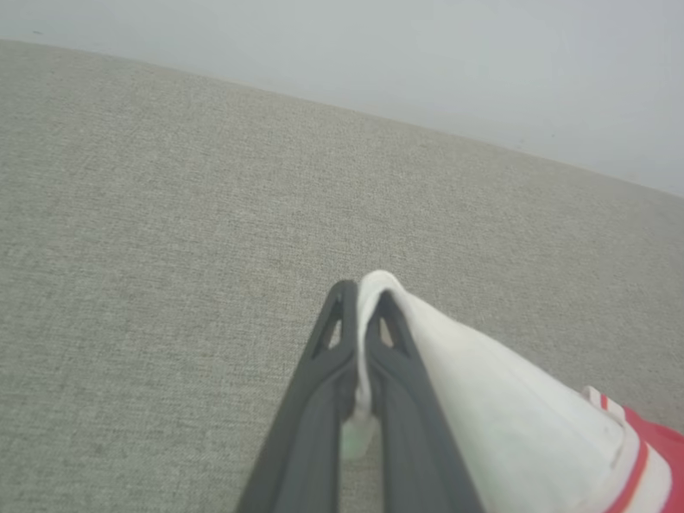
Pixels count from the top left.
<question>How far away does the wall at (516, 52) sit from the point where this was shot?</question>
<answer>0.516m.</answer>
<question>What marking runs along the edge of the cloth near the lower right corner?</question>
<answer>It has red and white stripes next to a red area.</answer>
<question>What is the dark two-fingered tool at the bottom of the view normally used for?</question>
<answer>Grasping and holding things</answer>
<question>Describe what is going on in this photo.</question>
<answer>A dark gripper at the bottom of the view is holding up part of a white cloth with red at one end. Behind it is a plain grey surface with a fine texture, and a pale area runs along the top of the picture.</answer>
